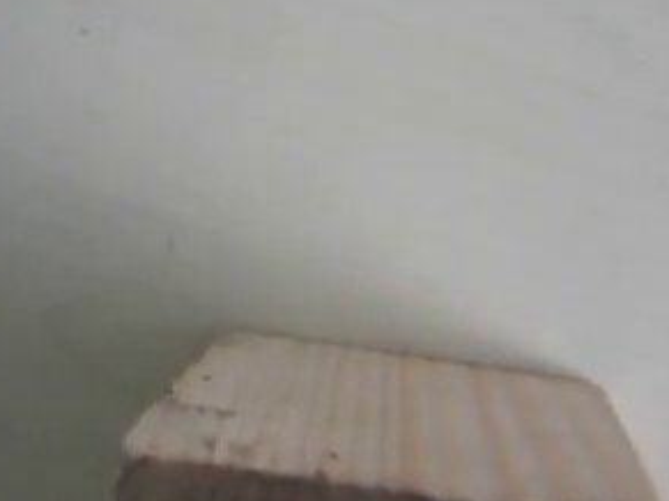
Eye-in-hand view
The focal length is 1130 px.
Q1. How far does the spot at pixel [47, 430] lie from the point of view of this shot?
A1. ~15.5 cm

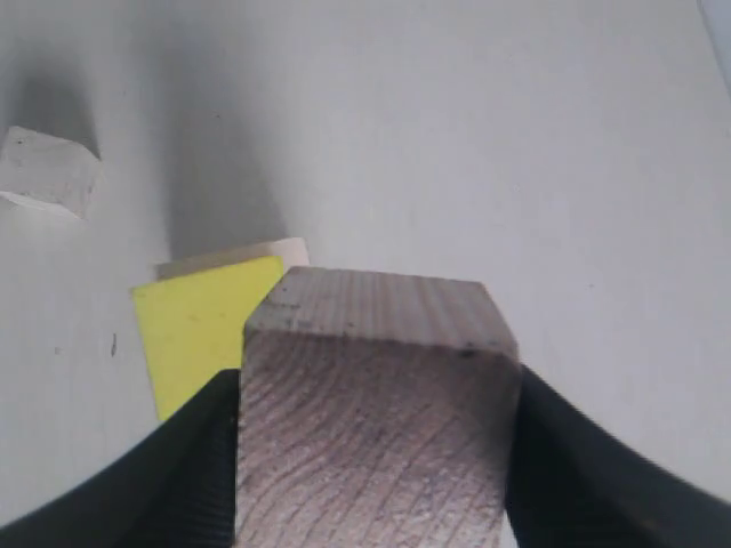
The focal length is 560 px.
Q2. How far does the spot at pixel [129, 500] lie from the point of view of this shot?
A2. ~6.9 cm

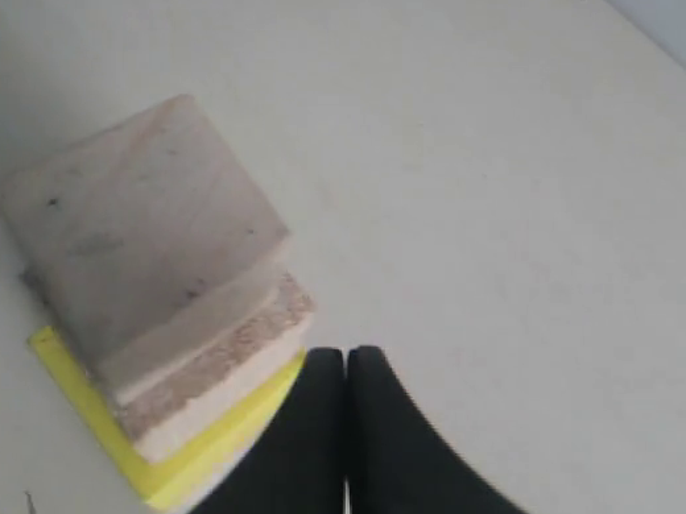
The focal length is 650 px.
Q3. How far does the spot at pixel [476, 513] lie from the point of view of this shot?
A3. ~7.0 cm

